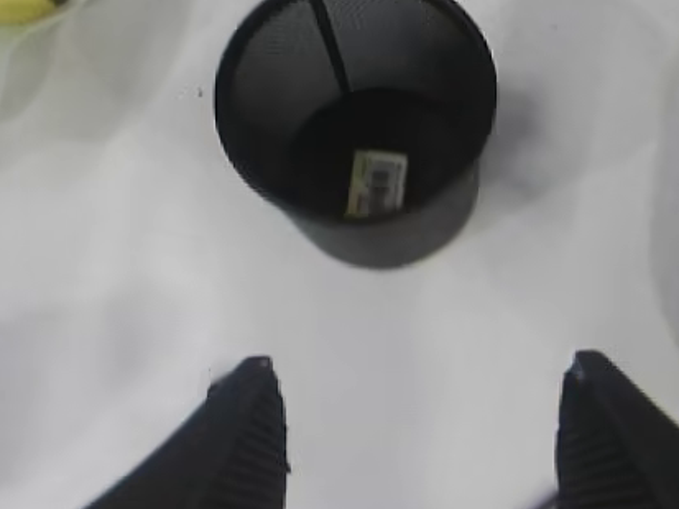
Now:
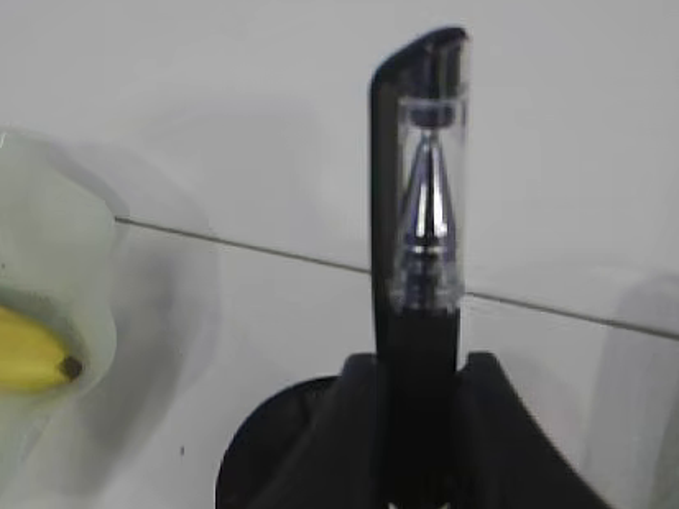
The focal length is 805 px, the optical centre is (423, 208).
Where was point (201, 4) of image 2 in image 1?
out of view
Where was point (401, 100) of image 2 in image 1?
moved
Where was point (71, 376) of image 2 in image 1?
[57, 1]
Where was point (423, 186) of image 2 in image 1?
moved
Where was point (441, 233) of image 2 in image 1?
moved
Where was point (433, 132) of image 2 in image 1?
moved
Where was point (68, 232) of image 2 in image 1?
out of view
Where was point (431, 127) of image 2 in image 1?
moved
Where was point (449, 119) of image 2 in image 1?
moved
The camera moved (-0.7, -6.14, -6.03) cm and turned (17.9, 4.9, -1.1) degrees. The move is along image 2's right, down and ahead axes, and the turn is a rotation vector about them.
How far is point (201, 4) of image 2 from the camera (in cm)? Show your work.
Same point in image 1: out of view, so can't triangulate
Depth by eye ≈ 55.2 cm
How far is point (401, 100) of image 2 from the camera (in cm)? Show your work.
Same point in image 1: it moved, so can't triangulate
Depth by eye ≈ 10.1 cm
